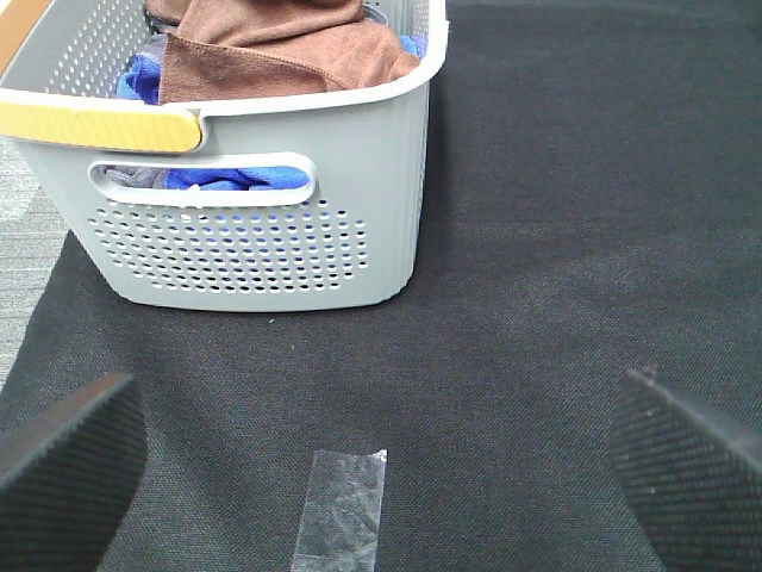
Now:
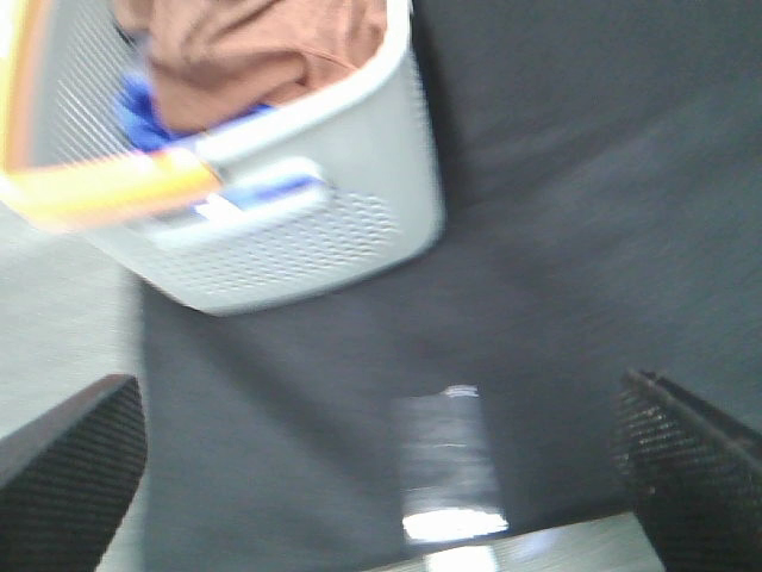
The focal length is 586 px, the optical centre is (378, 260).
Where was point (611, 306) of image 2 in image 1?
[562, 408]
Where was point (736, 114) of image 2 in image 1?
[715, 260]
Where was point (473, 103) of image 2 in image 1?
[468, 182]
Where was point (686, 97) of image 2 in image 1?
[670, 232]
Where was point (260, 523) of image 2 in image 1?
[112, 552]
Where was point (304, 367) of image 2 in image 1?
[221, 389]
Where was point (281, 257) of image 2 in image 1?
[238, 259]
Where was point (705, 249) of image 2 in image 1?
[666, 376]
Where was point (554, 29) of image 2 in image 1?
[558, 142]
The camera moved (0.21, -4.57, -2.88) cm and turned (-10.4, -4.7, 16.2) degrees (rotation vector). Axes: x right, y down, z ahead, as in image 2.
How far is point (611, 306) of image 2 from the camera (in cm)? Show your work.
In image 1: (562, 408)
Lens distortion: small
Corrected for the turn = (562, 408) rotated by (10.4, 4.7, -16.2) degrees = (631, 239)
Shift in y = 239 - 306 = -67 px
Pixels from centre = 239 - 260 = -21 px
Depth = (focal length · move down - pixels from centre · move ahead) / shift = (586 · (-4.57) - (-21) · (-2.88)) / (-67) = (-2678.02 - 60.48) / (-67) = -2738.5 / (-67) = 40.9 cm
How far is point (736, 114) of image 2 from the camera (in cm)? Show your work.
In image 1: (715, 260)
Lens distortion: small
Corrected for the turn = (715, 260) rotated by (10.4, 4.7, -16.2) degrees = (764, 40)
Shift in y = 40 - 114 = -74 px
Pixels from centre = 40 - 260 = -220 px
Depth = (focal length · move down - pixels from centre · move ahead) / shift = (586 · (-4.57) - (-220) · (-2.88)) / (-74) = (-2678.02 - 633.6) / (-74) = -3311.62 / (-74) = 44.8 cm
